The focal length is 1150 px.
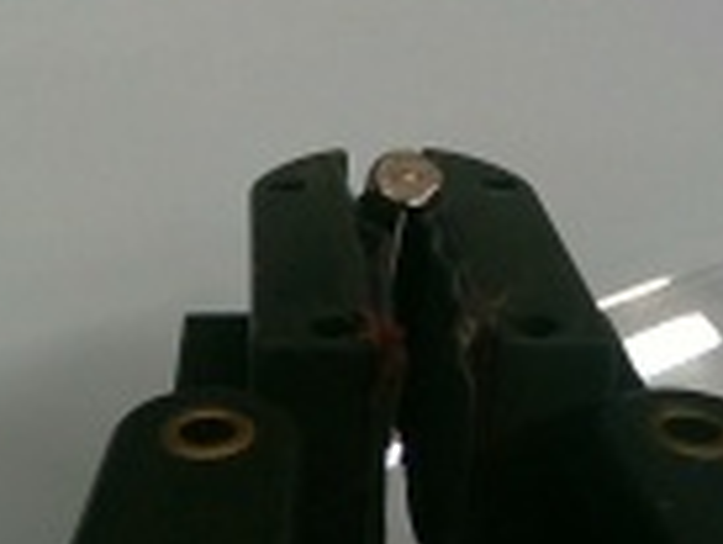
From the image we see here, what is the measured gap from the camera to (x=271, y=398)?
0.081 meters

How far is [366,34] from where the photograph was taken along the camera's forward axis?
0.643ft

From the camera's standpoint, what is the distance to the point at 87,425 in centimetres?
15.0

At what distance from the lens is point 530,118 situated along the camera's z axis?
0.190 m

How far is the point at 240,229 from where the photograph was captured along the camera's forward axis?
0.171 meters

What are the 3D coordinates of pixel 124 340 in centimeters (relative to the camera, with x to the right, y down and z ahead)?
(-3.3, 0.9, 15.8)

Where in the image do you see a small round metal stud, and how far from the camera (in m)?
(408, 176), 0.108 m

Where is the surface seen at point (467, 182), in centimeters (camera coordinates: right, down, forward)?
(1.0, -0.8, 10.7)

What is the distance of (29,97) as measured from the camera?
0.588ft

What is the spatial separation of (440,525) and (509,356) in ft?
0.053

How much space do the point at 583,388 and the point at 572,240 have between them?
3.87 inches

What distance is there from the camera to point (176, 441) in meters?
0.073

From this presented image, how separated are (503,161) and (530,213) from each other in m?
0.086

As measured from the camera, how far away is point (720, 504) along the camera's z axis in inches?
2.71
